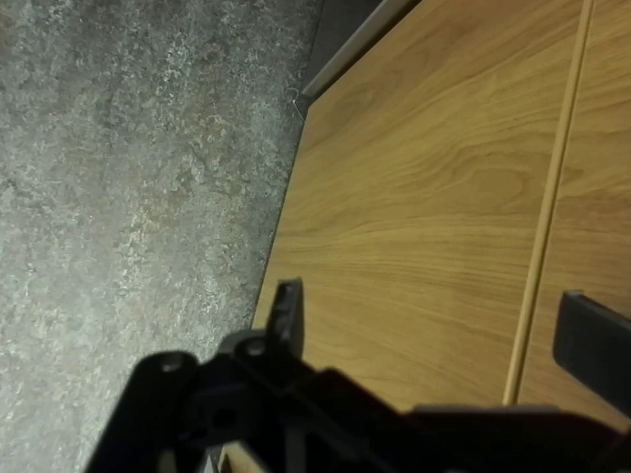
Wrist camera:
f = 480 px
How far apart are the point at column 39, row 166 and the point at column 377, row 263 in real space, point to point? Best guess: 0.639 m.
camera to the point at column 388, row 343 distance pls Estimated at 0.328 m.
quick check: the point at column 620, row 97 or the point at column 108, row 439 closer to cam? That's the point at column 108, row 439.
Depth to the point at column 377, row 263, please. I'd estimate 0.383 m.
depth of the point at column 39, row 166 The depth is 0.779 m.
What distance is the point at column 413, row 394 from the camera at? The camera is 0.282 m from the point at column 413, row 394.
